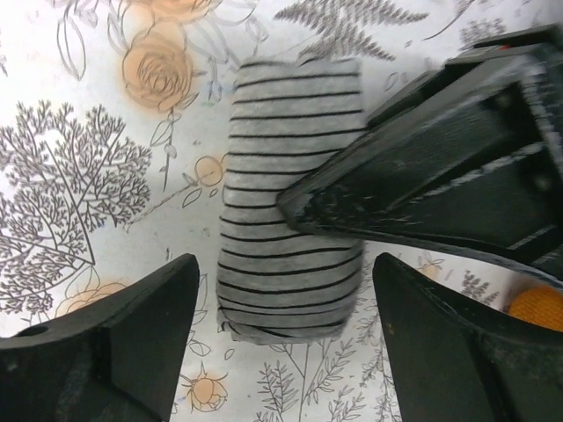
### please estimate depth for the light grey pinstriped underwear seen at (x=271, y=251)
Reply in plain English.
Its depth is about 138 millimetres.

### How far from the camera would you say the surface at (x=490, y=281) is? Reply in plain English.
Roughly 230 millimetres from the viewpoint.

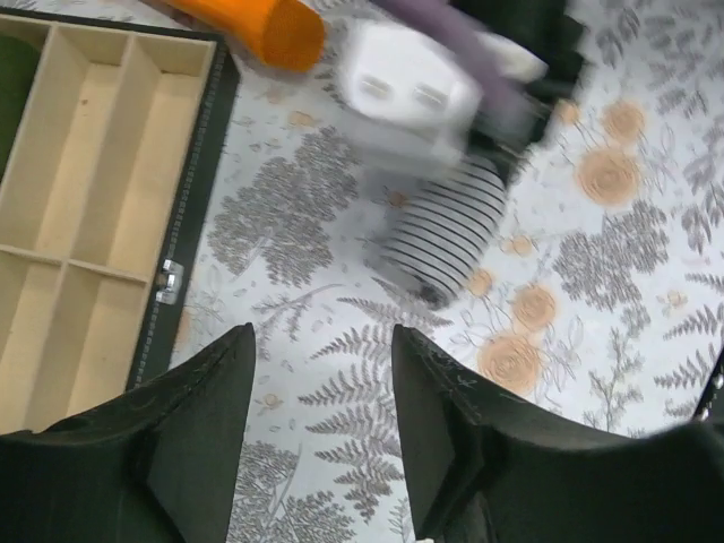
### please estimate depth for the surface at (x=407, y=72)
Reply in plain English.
Its depth is about 164 millimetres.

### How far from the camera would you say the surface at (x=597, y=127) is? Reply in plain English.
Roughly 354 millimetres from the viewpoint.

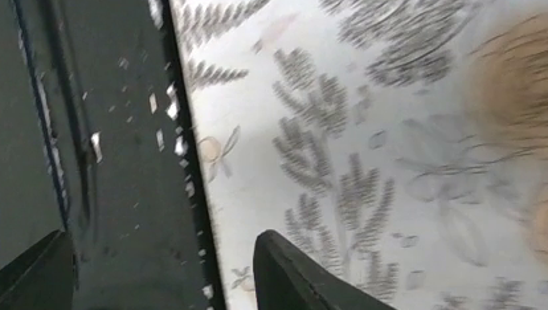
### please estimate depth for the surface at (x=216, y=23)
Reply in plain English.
Its depth is about 197 millimetres.

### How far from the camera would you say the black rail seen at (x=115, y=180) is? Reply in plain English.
Roughly 220 millimetres from the viewpoint.

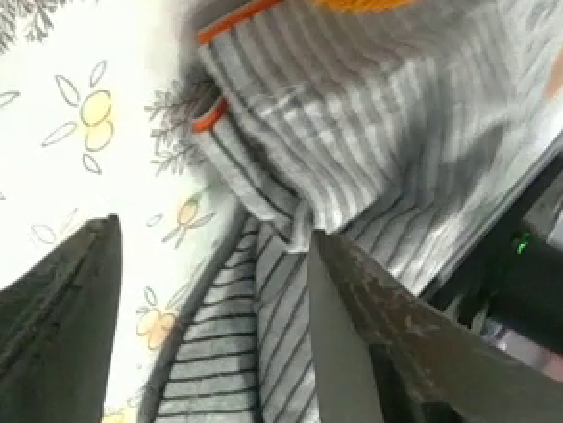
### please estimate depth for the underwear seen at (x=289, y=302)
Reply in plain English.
Its depth is about 262 millimetres.

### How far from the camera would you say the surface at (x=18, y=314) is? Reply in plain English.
Roughly 98 millimetres from the viewpoint.

